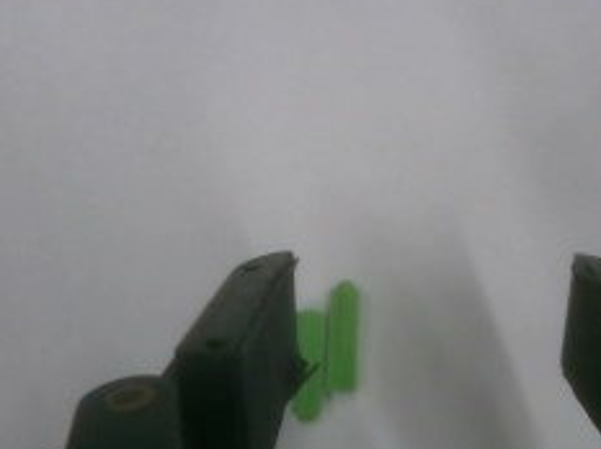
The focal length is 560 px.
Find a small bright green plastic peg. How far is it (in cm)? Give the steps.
Pixel: (341, 357)
Endpoints: (341, 391), (344, 283)
Apparent size = sqrt((344 - 341)**2 + (391 - 283)**2) = 108 px
Real size ~ 2.6 cm
Distance from the camera = focal length * real size / apparent size = 560 * 2.6 / 108 = 13.5 cm
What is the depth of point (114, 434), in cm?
6.1
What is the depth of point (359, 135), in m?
0.143
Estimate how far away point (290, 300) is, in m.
0.098
